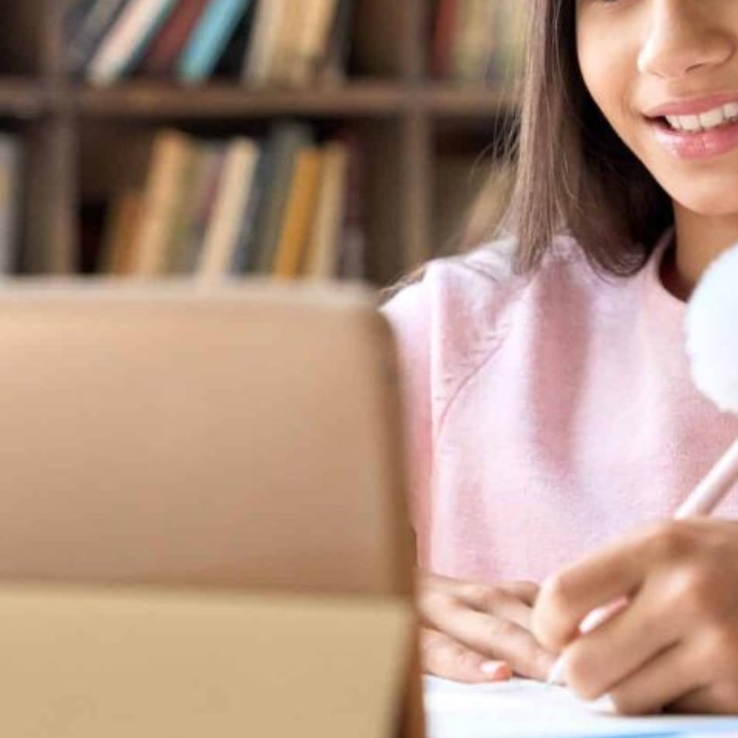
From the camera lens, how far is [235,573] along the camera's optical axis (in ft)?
2.34

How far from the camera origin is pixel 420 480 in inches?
66.9

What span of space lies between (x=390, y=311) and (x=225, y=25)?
1.38 metres

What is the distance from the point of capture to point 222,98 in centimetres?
302

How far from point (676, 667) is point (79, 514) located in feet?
1.00

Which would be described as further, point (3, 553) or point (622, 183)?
point (622, 183)

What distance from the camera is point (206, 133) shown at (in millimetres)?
3270

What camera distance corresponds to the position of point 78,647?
2.37ft

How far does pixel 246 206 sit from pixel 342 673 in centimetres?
241

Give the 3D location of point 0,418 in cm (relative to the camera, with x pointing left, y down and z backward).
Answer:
(11, 1, -72)

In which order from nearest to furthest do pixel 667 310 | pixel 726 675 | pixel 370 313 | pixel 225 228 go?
pixel 370 313
pixel 726 675
pixel 667 310
pixel 225 228

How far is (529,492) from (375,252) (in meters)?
1.62

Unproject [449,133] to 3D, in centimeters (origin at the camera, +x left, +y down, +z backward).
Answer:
(-11, -33, -341)

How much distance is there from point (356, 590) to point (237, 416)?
6cm

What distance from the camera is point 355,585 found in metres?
0.70

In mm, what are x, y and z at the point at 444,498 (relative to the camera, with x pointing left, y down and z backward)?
(-51, 87, -1661)

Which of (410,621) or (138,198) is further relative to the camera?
(138,198)

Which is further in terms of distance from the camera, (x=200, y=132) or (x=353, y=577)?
(x=200, y=132)

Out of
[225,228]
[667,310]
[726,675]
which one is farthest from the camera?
[225,228]

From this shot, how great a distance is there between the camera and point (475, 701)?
3.42ft

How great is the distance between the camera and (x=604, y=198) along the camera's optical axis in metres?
1.74

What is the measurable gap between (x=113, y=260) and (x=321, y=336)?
7.97 feet

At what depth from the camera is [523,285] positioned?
1.75 metres
